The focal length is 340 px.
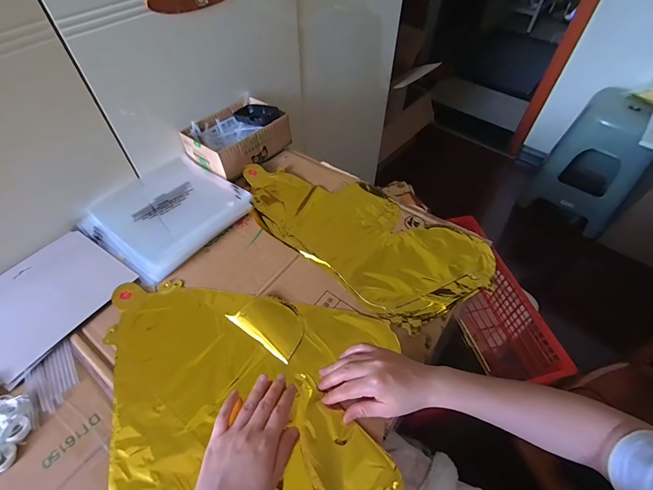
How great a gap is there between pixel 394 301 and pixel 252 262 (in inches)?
9.14

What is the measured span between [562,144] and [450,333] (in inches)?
59.18

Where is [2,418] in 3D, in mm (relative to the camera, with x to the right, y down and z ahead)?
(-377, 202, 390)

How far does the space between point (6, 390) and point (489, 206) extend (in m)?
2.17

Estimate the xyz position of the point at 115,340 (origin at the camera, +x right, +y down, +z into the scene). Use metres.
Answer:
(-0.290, 0.131, 0.460)

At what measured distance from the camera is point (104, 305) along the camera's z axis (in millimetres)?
491

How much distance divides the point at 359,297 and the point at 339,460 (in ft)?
0.69

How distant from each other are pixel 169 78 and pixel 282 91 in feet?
0.90

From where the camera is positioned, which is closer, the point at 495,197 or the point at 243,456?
the point at 243,456

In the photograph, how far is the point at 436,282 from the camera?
527 mm

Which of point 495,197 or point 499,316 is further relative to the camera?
point 495,197

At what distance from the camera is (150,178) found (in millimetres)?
665

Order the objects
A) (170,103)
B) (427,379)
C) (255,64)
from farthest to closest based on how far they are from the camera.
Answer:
(255,64) → (170,103) → (427,379)

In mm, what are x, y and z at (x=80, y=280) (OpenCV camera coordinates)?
(-378, 55, 517)

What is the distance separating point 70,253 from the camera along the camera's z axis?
21.65 inches

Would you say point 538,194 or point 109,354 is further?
point 538,194

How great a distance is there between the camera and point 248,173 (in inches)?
26.07

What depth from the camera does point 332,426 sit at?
400 millimetres

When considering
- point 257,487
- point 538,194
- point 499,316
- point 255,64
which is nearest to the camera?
point 257,487

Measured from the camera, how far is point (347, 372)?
40.4cm

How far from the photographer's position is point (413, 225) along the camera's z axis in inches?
23.86

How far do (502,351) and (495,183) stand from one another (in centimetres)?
131.8

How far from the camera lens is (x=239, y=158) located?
0.65 metres
